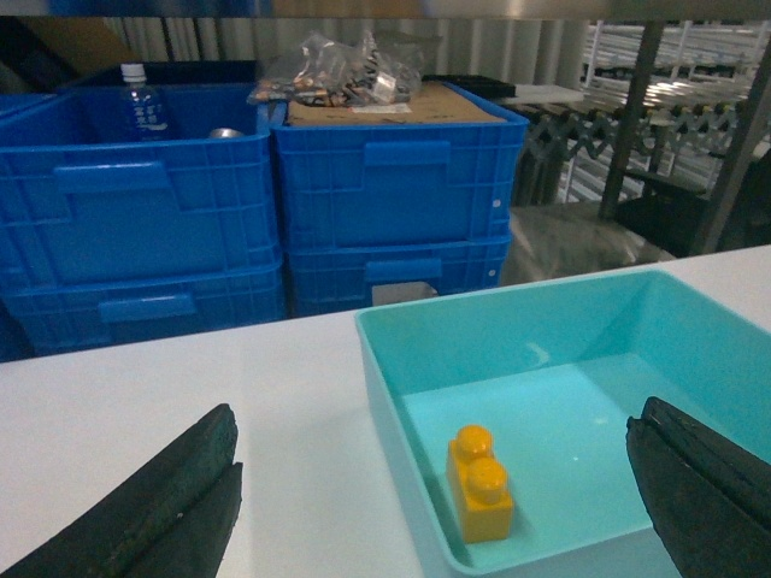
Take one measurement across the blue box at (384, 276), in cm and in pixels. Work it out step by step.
True size ≈ 30.1 cm
Edge pixels: (291, 283), (500, 268)
Size in pixels = √((500 - 291)² + (283 - 268)²) = 210 px
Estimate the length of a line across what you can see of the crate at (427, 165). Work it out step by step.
True size ≈ 30.0 cm
Edge pixels: (281, 175), (516, 160)
Size in pixels = √((516 - 281)² + (175 - 160)²) = 235 px
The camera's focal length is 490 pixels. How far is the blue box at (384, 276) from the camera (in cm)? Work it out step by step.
Depth = focal length × true size / size in pixels = 490 × 30.1 / 210 = 70.2 cm
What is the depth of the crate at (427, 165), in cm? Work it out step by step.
Depth = focal length × true size / size in pixels = 490 × 30.0 / 235 = 62.6 cm
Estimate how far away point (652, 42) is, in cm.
129.9
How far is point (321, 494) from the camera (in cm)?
37.5
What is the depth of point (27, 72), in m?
1.130
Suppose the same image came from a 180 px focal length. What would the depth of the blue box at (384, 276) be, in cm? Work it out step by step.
Depth = focal length × true size / size in pixels = 180 × 30.1 / 210 = 25.8 cm
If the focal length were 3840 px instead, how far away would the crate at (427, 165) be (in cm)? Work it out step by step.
Depth = focal length × true size / size in pixels = 3840 × 30.0 / 235 = 490.2 cm
